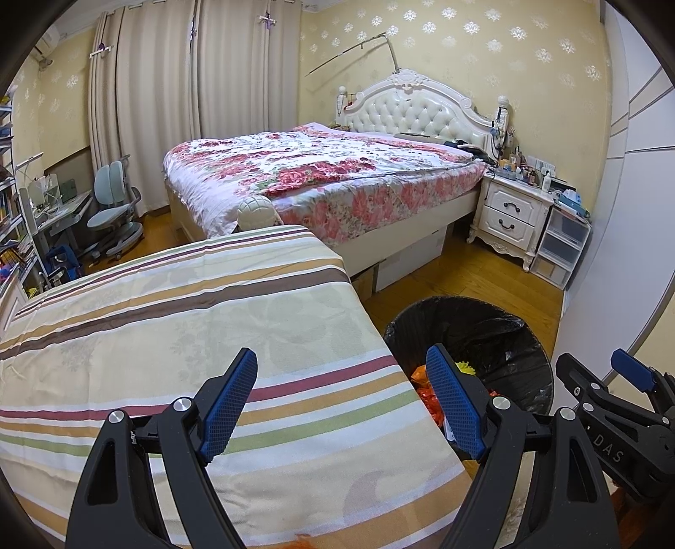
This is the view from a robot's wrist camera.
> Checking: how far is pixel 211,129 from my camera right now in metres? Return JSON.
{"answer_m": 2.14}
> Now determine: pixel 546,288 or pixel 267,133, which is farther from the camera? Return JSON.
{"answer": "pixel 267,133"}
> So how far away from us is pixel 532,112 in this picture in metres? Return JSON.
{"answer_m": 1.25}
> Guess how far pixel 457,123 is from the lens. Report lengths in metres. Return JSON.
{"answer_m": 1.70}
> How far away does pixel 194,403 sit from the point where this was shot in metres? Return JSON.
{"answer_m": 0.07}
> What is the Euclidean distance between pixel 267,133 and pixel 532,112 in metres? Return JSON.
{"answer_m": 2.28}
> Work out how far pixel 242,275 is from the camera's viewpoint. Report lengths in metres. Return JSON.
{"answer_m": 0.33}
